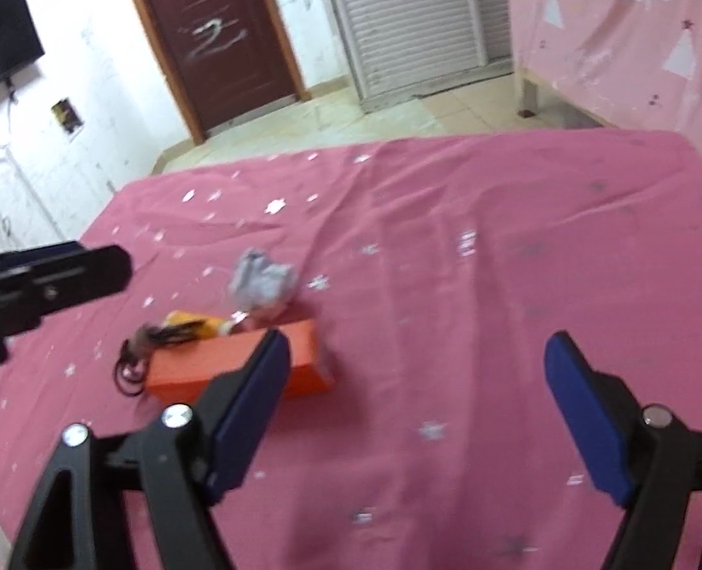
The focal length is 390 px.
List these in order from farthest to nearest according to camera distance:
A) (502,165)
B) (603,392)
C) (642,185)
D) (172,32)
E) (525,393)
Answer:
(172,32), (502,165), (642,185), (525,393), (603,392)

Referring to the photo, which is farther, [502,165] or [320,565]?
[502,165]

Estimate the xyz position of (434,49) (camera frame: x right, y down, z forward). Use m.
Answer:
(0.427, -1.305, 1.871)

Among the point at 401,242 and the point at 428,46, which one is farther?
the point at 428,46

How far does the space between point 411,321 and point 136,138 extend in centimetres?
279.4

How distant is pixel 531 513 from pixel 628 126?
1285 mm

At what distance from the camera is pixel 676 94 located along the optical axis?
0.707m

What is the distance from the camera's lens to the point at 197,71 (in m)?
2.316

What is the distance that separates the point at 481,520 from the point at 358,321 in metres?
0.108

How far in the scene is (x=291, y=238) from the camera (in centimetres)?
25.0

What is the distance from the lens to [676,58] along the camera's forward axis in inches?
25.80

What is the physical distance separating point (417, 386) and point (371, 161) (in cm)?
17.8

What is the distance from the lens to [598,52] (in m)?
0.938

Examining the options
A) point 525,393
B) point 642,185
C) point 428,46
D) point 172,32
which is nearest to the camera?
point 525,393

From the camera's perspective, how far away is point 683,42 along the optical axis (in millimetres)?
607

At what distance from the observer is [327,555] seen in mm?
122

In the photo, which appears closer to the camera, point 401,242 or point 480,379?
point 480,379

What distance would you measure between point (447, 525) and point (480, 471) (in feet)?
0.078

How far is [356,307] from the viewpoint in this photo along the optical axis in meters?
0.197

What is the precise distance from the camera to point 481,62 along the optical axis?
6.396ft

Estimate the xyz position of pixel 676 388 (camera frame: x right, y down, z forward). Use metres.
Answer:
(0.125, 0.047, 0.113)

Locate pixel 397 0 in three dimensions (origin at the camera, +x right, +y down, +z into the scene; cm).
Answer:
(18.5, -146.6, 165.1)

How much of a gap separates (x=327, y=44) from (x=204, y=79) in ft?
2.971
